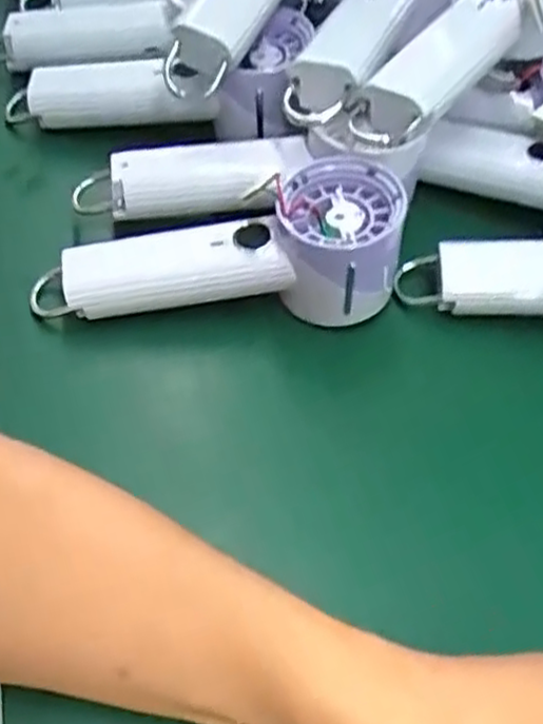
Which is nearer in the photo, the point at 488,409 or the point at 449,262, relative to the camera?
the point at 449,262

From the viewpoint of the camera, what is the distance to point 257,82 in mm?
437

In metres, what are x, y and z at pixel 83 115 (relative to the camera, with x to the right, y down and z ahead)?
(-0.119, -0.153, 0.472)

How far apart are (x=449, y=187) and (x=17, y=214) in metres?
0.263

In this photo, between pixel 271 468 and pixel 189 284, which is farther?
pixel 271 468

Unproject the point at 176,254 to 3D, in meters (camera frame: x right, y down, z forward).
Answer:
(-0.050, -0.055, 0.388)

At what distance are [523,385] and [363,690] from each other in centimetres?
27.3

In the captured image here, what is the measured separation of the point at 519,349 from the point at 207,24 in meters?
0.256

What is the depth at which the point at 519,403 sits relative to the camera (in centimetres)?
45.2

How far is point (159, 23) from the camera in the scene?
1.747ft

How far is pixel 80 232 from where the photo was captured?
432mm

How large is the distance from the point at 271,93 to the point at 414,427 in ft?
0.693

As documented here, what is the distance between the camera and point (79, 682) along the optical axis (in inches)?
9.73

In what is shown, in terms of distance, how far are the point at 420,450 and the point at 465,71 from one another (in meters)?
0.214

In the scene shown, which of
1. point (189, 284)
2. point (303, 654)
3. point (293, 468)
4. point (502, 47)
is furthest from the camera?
point (293, 468)

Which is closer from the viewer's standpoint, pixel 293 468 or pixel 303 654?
pixel 303 654

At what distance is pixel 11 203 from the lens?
1.532ft

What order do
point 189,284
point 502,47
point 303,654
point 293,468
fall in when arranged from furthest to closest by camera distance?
point 293,468 → point 502,47 → point 189,284 → point 303,654

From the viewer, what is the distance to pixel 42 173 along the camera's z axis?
1.498ft

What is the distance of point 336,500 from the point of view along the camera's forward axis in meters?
0.488

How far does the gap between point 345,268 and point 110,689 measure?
0.730ft

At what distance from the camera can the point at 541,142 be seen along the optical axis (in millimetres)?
456

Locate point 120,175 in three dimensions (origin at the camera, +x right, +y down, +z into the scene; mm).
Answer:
(-86, -104, 424)
